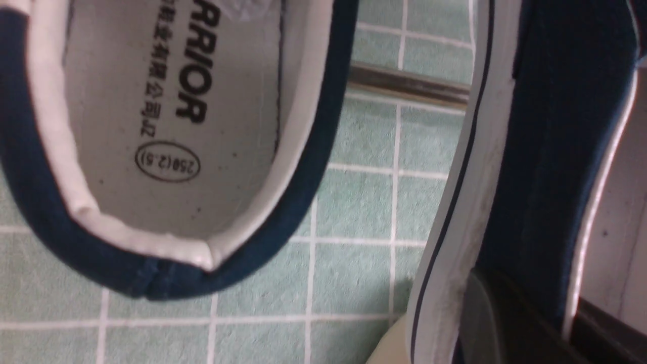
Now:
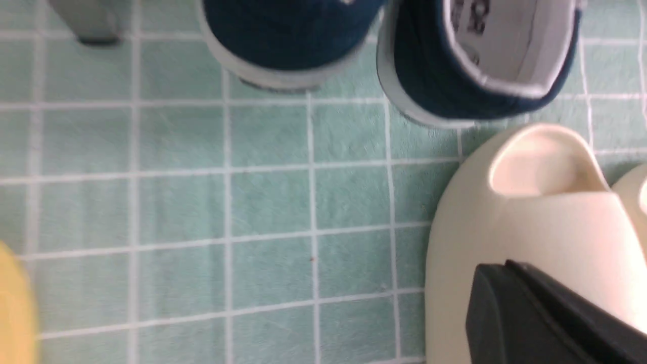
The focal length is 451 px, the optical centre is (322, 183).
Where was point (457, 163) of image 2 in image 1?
[385, 323]
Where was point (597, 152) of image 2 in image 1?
hidden
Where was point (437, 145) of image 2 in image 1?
[366, 298]
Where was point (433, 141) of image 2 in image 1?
[361, 294]
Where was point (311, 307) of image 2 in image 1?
out of view
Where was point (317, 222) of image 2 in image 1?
out of view
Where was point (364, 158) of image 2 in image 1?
[280, 312]
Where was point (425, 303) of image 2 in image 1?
out of view
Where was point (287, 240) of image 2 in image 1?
out of view
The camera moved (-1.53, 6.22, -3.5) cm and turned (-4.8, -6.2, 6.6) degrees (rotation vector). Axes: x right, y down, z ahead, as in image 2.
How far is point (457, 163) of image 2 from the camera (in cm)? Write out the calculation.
In image 1: (385, 323)
Lens distortion: small
With the camera's turn undone = (385, 323) rotated by (4.8, 6.2, -6.6) degrees = (447, 274)
Shift in y = 274 - 163 = 111 px
Pixels from centre = 274 - 183 = 91 px
Depth = (focal length · move down - pixels from centre · move ahead) / shift = (451 · 6.22 - 91 · (-3.5)) / 111 = (2805.22 - (-318.5)) / 111 = 3123.72 / 111 = 28.1 cm
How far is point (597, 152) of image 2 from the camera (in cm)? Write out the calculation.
In image 1: hidden, so can't triangulate
Depth by eye ≈ 31.0 cm
